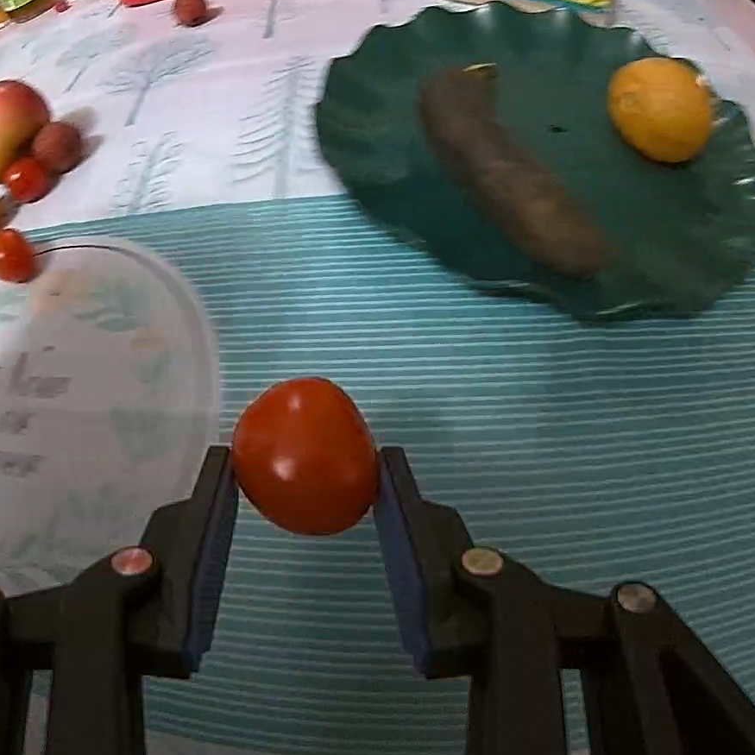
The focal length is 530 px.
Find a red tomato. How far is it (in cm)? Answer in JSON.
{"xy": [304, 460], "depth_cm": 10.4}
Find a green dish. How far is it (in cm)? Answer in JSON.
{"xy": [688, 230], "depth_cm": 18.9}
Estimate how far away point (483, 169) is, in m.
0.195
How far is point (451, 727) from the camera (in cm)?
12.1
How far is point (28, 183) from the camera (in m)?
0.282
